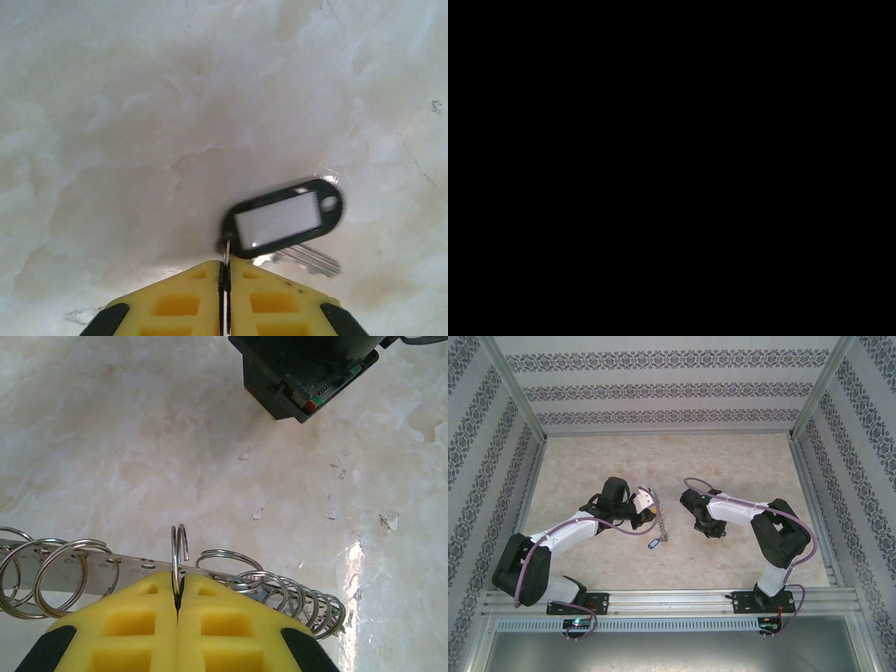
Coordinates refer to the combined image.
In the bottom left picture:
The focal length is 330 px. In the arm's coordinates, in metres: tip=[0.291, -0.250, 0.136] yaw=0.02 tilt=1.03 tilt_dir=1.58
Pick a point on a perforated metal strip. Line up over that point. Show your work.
Perforated metal strip: at (127, 564)
Where the gripper would land: (174, 641)
Offset right in the picture: about -0.018 m
Offset up in the picture: about 0.015 m
Picture right, in the arm's axes = (cos(yaw), sin(yaw)) = (cos(0.02), sin(0.02)) = (1.000, 0.020)
Picture up, in the arm's axes = (-sin(yaw), cos(yaw)) = (-0.020, 1.000)
Move = offset right * picture right + offset up * picture up = -0.018 * (1.000, 0.020) + 0.015 * (-0.020, 1.000) = (-0.018, 0.015) m
Target = tip + move = (0.291, -0.250) + (-0.018, 0.015) = (0.273, -0.235) m
Length of the move = sqrt((-0.018)^2 + 0.015^2) = 0.023 m
Lined up to begin with (within 0.02 m)? 0.023 >= 0.02, so no
